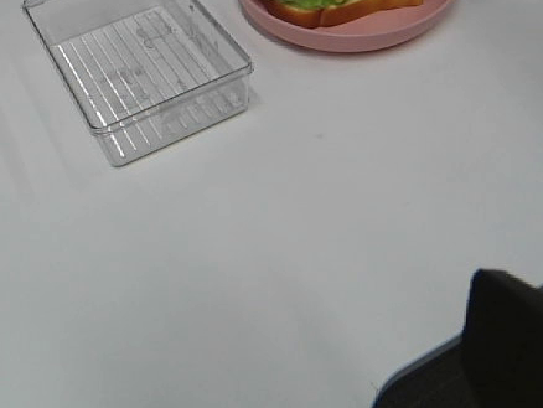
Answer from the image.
camera depth of pixel (331, 213): 43.4 centimeters
range to pixel (288, 79): 51.6 centimeters
depth to pixel (541, 210): 43.3 centimeters
pixel (391, 328) depth estimate: 38.4 centimeters
pixel (189, 303) depth value: 39.5 centimeters
pixel (418, 237) / pixel (288, 79) distance: 17.9 centimeters
